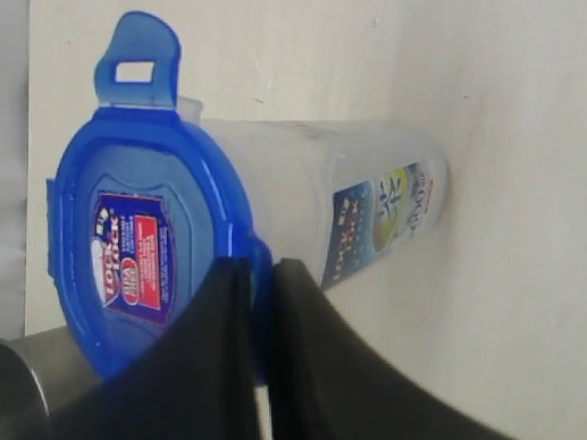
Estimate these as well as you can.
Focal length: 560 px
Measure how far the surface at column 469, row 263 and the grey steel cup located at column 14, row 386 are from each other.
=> about 28.5 cm
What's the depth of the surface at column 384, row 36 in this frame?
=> about 28.0 cm
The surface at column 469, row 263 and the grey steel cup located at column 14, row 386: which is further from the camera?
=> the grey steel cup located at column 14, row 386
